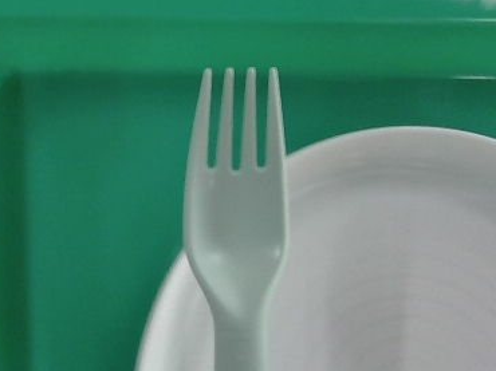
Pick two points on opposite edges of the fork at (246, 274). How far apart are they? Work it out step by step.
Real size ≈ 2.0 cm
Opposite edges: (193, 274), (278, 274)
Size in the image = 278 − 193 = 85 px
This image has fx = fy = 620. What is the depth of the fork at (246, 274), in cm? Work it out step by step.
Distance from the camera = focal length × real size / size in the image = 620 × 2.0 / 85 = 14.6 cm
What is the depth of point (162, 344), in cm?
20.1
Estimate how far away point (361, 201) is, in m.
0.213
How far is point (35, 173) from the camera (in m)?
0.211
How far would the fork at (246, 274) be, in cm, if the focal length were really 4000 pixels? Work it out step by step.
Distance from the camera = focal length × real size / size in the image = 4000 × 2.0 / 85 = 94.1 cm
